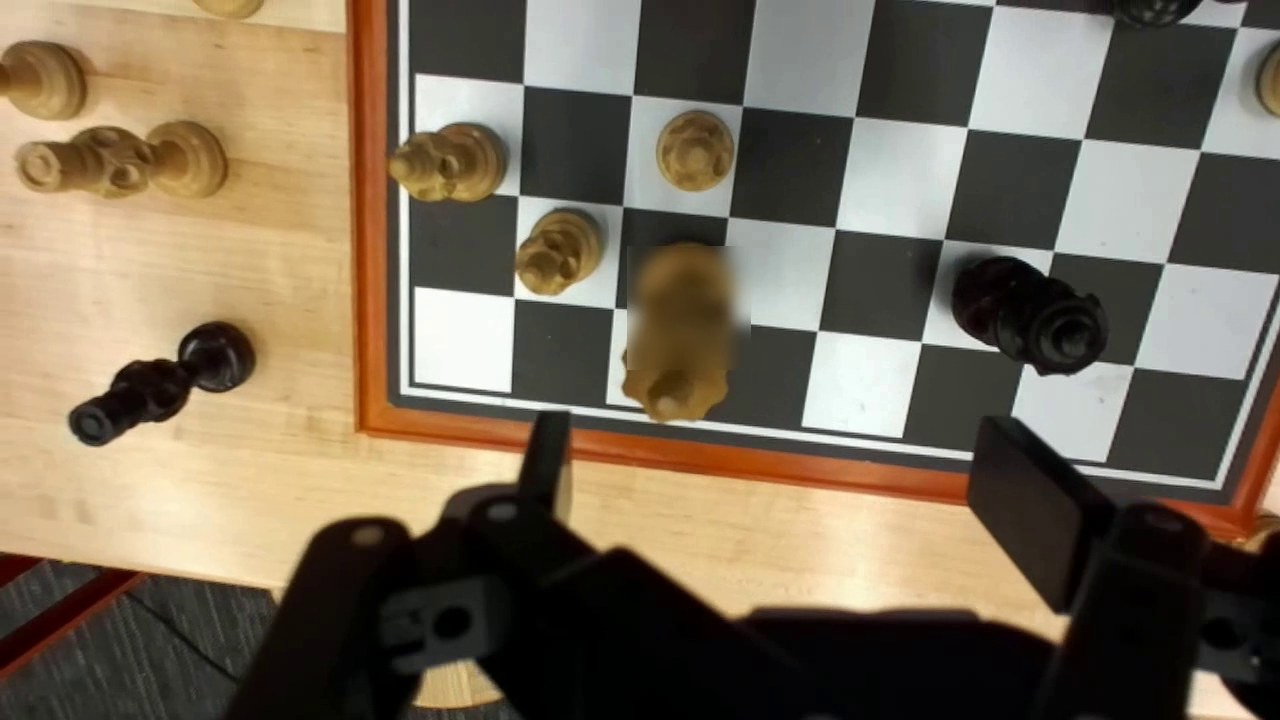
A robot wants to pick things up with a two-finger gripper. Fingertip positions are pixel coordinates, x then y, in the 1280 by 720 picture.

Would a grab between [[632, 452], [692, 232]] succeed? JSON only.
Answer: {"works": true}

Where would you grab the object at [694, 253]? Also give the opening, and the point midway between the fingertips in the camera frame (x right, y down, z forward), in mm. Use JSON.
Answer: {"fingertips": [[591, 336], [769, 362]], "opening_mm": 52, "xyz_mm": [11, -4, 212]}

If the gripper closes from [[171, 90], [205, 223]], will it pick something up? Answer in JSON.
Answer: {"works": false, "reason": "misses"}

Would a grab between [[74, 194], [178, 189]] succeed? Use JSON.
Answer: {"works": true}

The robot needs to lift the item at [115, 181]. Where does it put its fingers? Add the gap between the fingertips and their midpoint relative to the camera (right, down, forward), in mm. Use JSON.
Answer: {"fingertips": [[100, 95], [134, 227]], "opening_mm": 45, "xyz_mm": [-183, -70, 256]}

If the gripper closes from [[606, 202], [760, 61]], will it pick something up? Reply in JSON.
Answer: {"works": true}

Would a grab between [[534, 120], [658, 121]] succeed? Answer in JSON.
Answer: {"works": false, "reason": "finger_hits_object"}

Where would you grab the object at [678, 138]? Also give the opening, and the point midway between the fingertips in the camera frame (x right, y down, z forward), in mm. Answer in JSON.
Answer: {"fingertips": [[642, 115], [752, 192]], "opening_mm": 43, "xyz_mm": [18, -67, 237]}

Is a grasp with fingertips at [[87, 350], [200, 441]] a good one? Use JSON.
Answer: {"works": true}

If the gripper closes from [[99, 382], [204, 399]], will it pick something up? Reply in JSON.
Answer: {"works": true}

